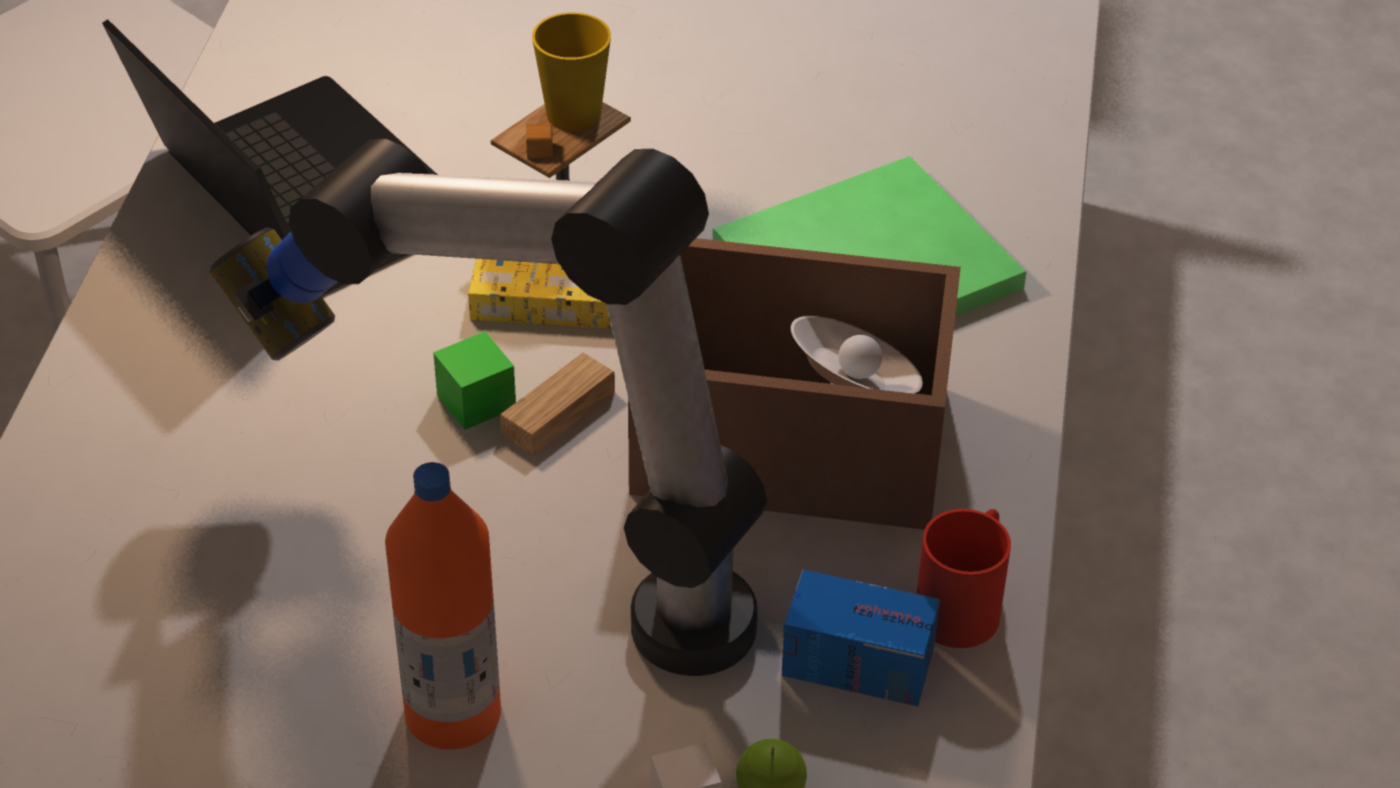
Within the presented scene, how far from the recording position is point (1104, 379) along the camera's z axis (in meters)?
3.49

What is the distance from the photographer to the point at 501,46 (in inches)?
116.73

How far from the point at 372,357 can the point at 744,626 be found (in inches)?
21.65

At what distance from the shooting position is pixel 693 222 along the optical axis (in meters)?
2.01

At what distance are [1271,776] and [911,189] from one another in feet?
2.86

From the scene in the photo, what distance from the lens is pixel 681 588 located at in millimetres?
2224

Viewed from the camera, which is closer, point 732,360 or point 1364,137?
point 732,360

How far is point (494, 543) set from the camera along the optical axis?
2389 mm

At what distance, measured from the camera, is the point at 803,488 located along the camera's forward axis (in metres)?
2.40

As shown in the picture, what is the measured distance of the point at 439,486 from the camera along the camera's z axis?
201.5 centimetres

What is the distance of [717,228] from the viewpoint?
269.0 centimetres

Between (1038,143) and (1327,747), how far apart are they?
839 mm

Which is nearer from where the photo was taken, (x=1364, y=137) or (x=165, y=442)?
(x=165, y=442)

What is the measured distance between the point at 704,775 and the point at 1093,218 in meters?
1.81

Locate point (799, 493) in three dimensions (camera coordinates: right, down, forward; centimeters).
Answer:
(9.7, 9.7, 240.0)

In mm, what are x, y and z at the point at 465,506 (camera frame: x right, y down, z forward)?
(-197, 94, 2061)

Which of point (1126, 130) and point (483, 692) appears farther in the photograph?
point (1126, 130)
